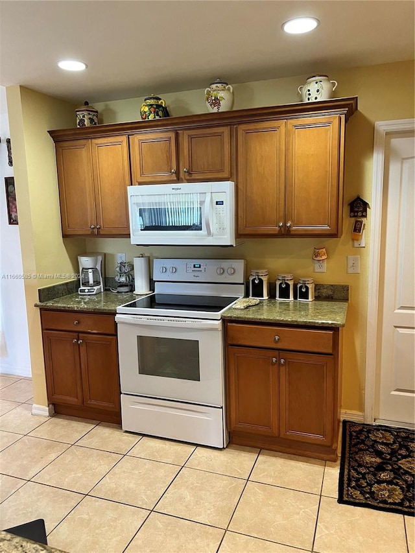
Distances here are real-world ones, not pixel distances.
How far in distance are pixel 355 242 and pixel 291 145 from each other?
2.67 ft

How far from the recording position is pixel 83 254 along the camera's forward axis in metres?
3.53

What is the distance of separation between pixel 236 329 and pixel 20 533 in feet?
5.31

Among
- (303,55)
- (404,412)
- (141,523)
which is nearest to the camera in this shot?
(141,523)

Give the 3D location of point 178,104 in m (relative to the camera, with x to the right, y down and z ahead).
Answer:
(-0.22, -1.32, 3.08)

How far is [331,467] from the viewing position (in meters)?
2.46

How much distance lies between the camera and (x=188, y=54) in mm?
2367

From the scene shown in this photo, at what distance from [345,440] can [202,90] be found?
269 centimetres

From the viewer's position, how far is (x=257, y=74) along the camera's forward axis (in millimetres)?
2740

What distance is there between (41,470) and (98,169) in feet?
6.93

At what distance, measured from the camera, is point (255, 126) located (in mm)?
2633

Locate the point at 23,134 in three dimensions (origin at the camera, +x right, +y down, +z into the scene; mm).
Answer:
(-1333, -1030, 2920)

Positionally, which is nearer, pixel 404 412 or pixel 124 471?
pixel 124 471

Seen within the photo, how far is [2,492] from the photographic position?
232 centimetres

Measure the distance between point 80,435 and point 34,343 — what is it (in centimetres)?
82

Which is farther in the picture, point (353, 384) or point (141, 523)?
point (353, 384)

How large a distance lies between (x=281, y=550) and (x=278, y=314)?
1.22m

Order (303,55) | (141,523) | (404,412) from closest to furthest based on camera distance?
(141,523) → (303,55) → (404,412)

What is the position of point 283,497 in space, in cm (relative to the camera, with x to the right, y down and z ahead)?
(42, 121, 221)

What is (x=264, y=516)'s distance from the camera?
207 cm

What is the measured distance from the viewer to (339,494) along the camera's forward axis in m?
2.21

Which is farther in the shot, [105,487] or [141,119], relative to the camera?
[141,119]

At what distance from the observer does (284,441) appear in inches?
103
